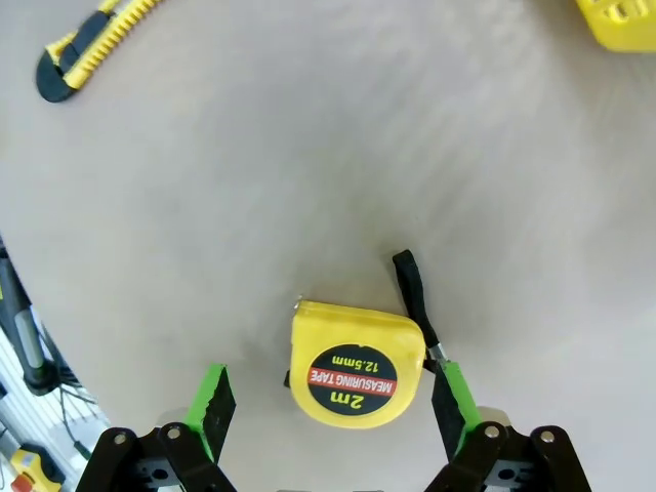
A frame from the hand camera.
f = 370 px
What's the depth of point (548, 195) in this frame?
0.142 m.

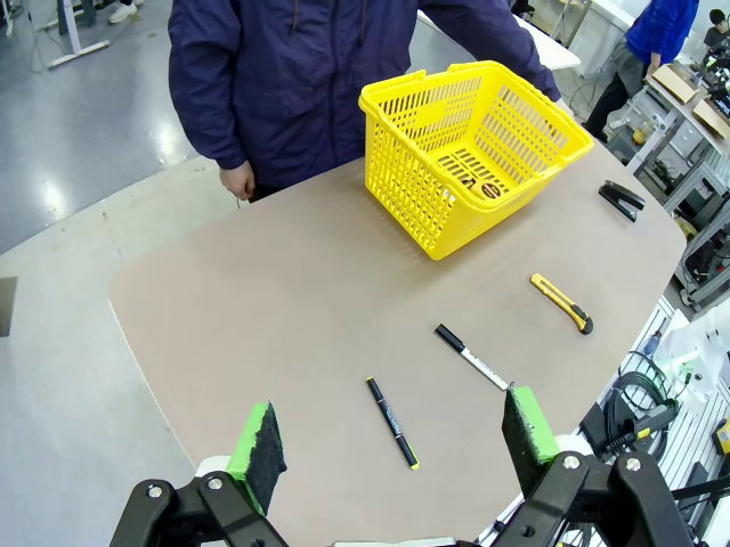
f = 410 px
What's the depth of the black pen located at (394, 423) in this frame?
0.512 m.

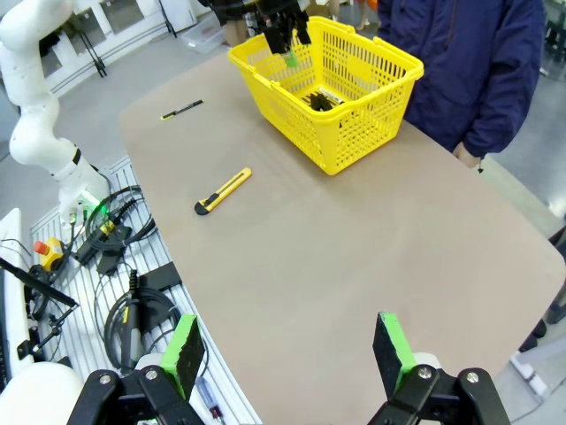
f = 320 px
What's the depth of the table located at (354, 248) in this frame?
0.541 m.

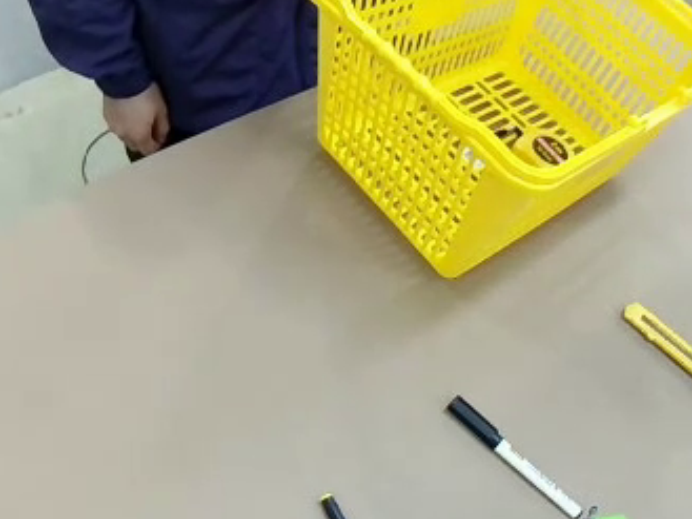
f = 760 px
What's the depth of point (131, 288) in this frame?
0.588 m.

